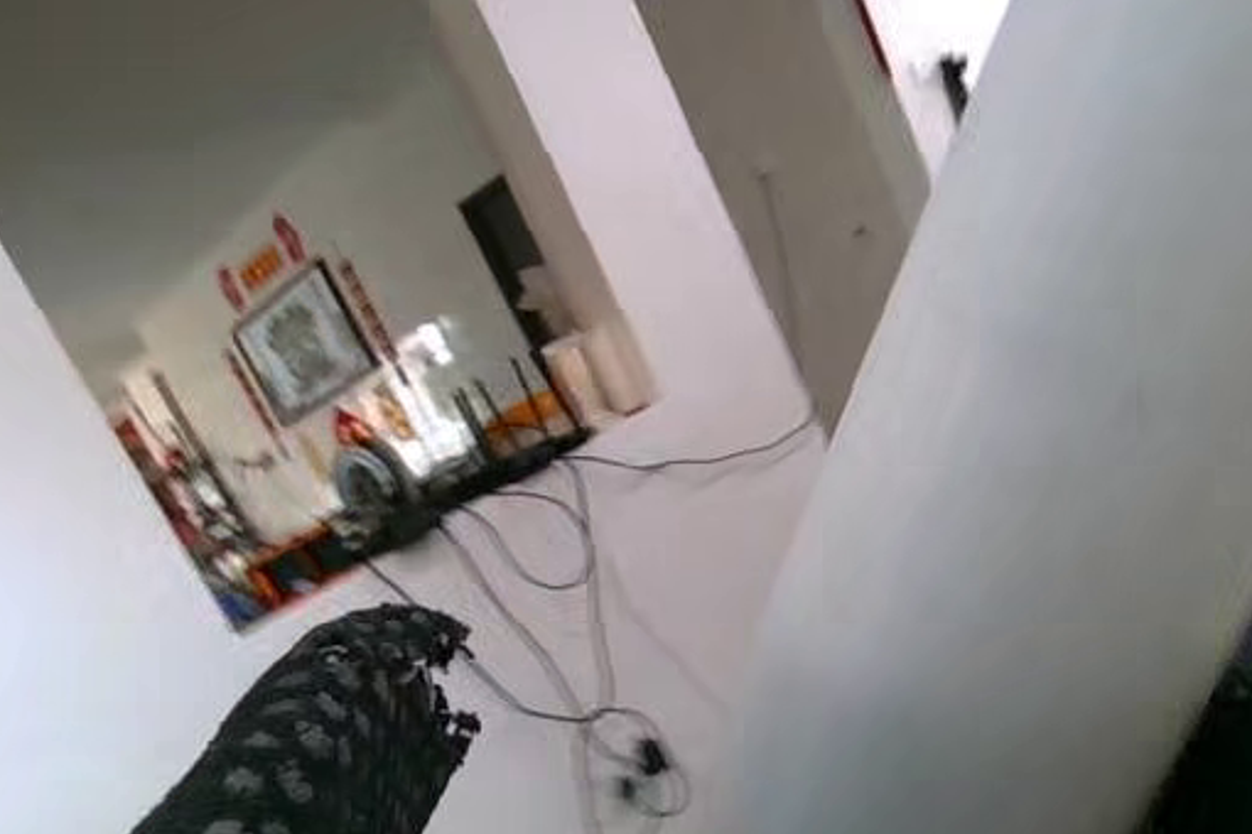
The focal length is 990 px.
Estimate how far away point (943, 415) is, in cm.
7.1
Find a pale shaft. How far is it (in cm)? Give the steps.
Location: (1010, 612)
Opposite edges: (809, 508), (1218, 675)
Apparent span = √((1218 - 809)² + (675 - 508)²) = 442 px
True span ≈ 3.3 cm
Distance = focal length · true span / apparent span = 990 · 3.3 / 442 = 7.4 cm
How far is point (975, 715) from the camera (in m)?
0.070
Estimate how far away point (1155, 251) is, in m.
0.064
